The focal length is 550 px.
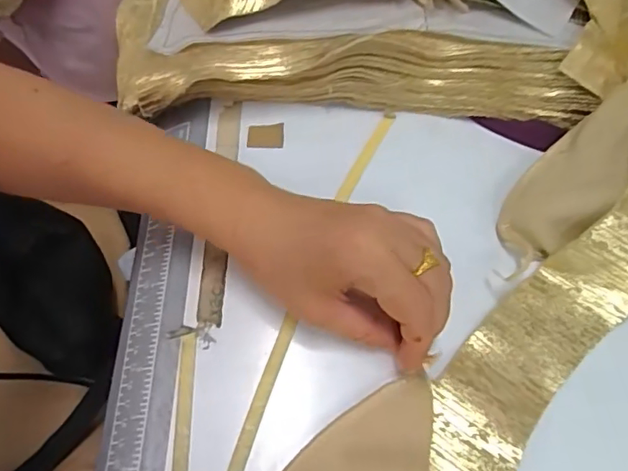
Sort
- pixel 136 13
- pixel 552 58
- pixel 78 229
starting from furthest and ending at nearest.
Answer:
1. pixel 78 229
2. pixel 136 13
3. pixel 552 58

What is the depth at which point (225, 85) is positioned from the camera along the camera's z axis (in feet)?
1.222

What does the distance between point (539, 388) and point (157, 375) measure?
20.9 centimetres

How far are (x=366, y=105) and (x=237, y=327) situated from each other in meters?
0.183

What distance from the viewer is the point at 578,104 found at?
37.4cm

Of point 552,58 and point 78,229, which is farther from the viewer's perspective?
point 78,229

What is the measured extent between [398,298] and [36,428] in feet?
1.549

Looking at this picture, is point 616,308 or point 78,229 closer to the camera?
point 616,308

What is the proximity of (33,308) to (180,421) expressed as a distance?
34.4 centimetres

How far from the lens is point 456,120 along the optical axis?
1.284 feet

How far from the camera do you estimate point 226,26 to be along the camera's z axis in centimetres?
36.6

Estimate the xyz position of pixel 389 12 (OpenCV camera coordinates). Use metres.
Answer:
(0.052, -0.155, 0.377)

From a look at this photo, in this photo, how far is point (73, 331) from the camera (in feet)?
1.822

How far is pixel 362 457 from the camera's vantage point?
28.1 cm

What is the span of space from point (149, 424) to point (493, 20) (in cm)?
33.9

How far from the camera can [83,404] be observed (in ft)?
1.781

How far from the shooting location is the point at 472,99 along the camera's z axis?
0.380m

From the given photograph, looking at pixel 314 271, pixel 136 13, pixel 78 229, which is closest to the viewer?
pixel 314 271

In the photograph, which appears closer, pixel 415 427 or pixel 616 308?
pixel 415 427

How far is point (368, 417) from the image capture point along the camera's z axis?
290 millimetres

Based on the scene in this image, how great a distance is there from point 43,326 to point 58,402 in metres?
0.087

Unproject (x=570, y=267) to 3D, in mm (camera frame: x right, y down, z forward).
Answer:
(152, 19, 333)

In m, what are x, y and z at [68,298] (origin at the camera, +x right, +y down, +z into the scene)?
(-0.256, 0.065, 0.562)
